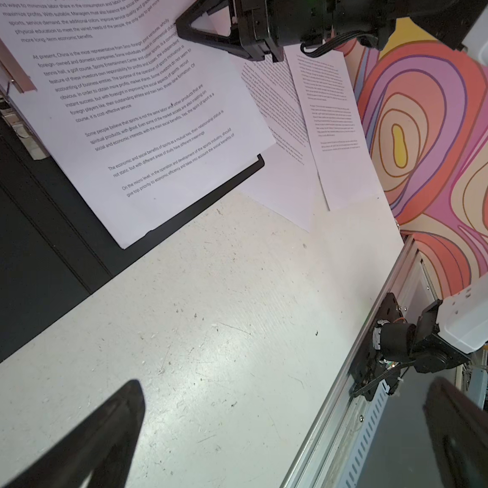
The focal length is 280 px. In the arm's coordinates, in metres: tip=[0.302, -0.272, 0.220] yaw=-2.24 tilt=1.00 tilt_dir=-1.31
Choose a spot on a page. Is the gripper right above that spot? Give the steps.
Page: at (140, 111)
Going straight down, the gripper lands at: (110, 353)
Error right in the image ≈ -0.006 m, after correcting for the viewing angle (in raw pixels, the point is right of the landing spot)
Error up in the image ≈ 0.219 m
Image right, in the arm's axes = (cos(yaw), sin(yaw)) = (cos(-2.24), sin(-2.24)) = (-0.620, -0.784)
Image up, in the arm's axes = (-sin(yaw), cos(yaw)) = (0.784, -0.620)
Move = error right · image right + error up · image up = -0.006 · (-0.620, -0.784) + 0.219 · (0.784, -0.620) = (0.175, -0.131) m
New position = tip + move = (0.302, -0.272) + (0.175, -0.131) = (0.477, -0.403) m
Length of the move = √(0.175² + (-0.131)²) = 0.219 m
Lined up (within 0.02 m)? 0.219 ≥ 0.02, so no
